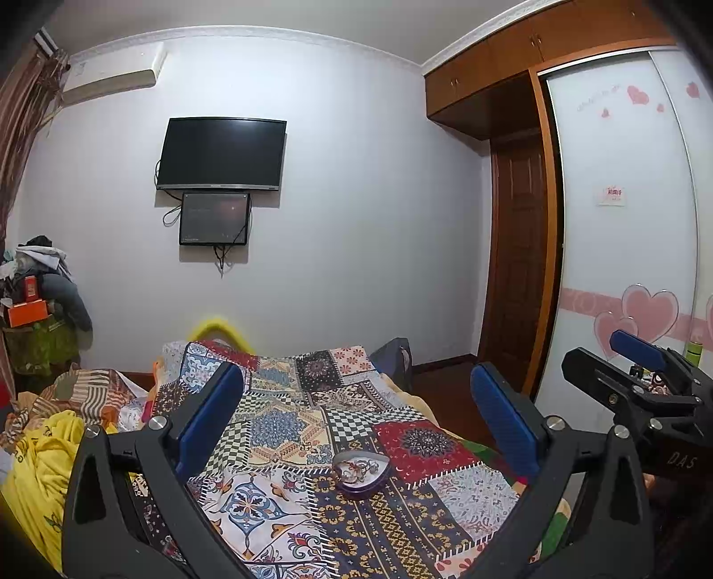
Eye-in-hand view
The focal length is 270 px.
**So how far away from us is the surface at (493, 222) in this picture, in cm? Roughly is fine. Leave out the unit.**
208

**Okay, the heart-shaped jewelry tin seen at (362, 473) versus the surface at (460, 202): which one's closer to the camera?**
heart-shaped jewelry tin seen at (362, 473)

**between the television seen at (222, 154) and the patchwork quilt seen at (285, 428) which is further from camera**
television

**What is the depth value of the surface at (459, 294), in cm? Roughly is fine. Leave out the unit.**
216

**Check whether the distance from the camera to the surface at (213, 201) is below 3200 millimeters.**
Yes

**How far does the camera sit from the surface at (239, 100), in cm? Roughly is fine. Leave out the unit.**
128

